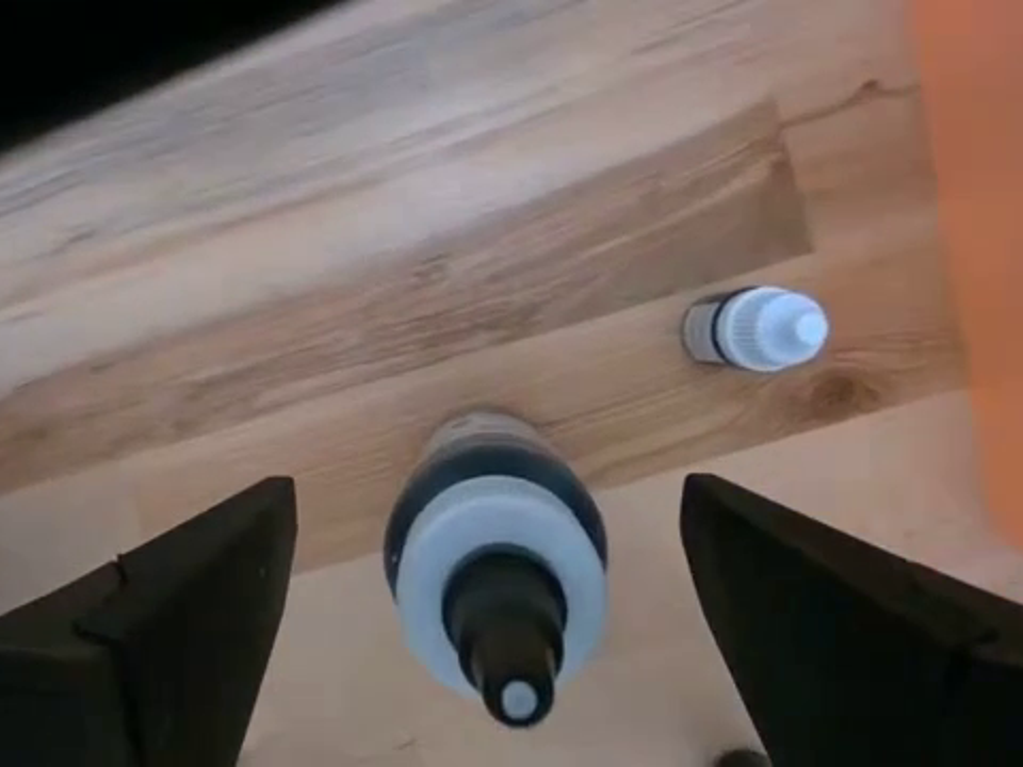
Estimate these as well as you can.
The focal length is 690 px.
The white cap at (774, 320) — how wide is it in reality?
Around 23 mm.
